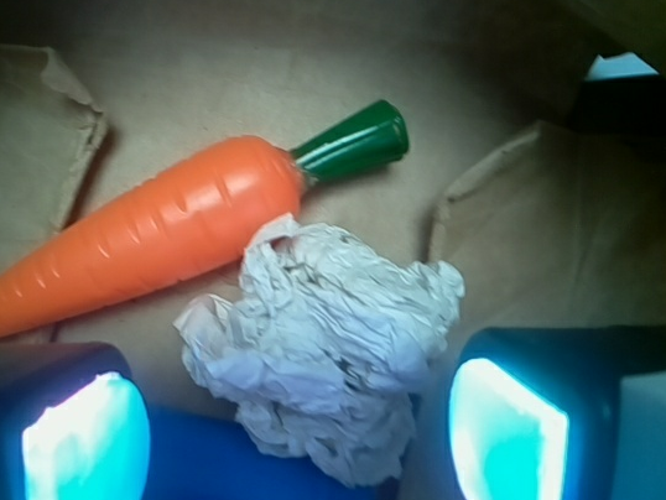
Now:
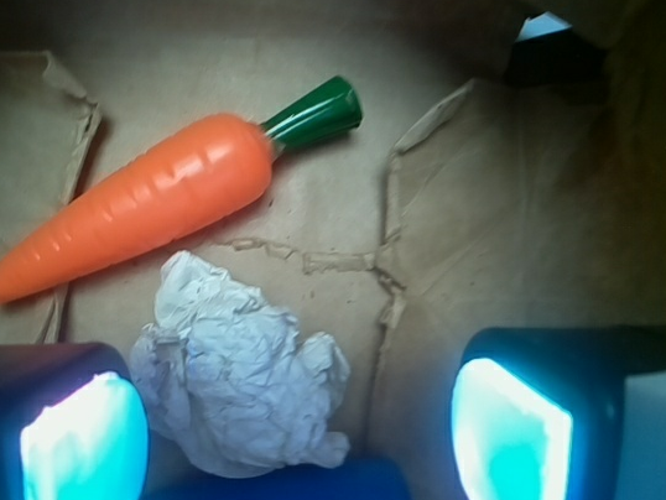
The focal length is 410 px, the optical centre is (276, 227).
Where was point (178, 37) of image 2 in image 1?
[203, 42]
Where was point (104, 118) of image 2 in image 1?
[111, 128]
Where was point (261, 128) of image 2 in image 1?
[291, 155]
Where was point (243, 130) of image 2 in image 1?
[270, 158]
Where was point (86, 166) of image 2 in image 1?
[85, 182]
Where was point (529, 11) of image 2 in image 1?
[605, 50]
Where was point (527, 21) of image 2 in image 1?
[600, 60]
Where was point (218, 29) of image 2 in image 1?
[250, 36]
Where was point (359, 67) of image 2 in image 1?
[406, 93]
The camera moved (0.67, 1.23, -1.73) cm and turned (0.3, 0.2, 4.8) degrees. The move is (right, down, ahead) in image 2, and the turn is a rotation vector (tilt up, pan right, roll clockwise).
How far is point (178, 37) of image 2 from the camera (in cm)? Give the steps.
Match in image 1: (203, 42)
Lens distortion: small
Without the rotation = (203, 42) rotated by (-0.3, -0.2, -4.8) degrees = (187, 51)
Parallax in y = 51 - 37 = 14 px
Pixels from centre = 51 - 227 = -176 px
Depth = (focal length * move down - pixels from centre * move ahead) / parallax = (410 * 1.23 - (-176) * (-1.73)) / 14 = (504.3 - 304.48) / 14 = 199.82 / 14 = 14.3 cm
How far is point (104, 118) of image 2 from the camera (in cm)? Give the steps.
Match in image 1: (111, 128)
Lens distortion: small
Without the rotation = (111, 128) rotated by (-0.3, -0.2, -4.8) degrees = (102, 144)
Parallax in y = 144 - 118 = 26 px
Pixels from centre = 144 - 227 = -83 px
Depth = (focal length * move down - pixels from centre * move ahead) / parallax = (410 * 1.23 - (-83) * (-1.73)) / 26 = (504.3 - 143.59) / 26 = 360.71 / 26 = 13.9 cm
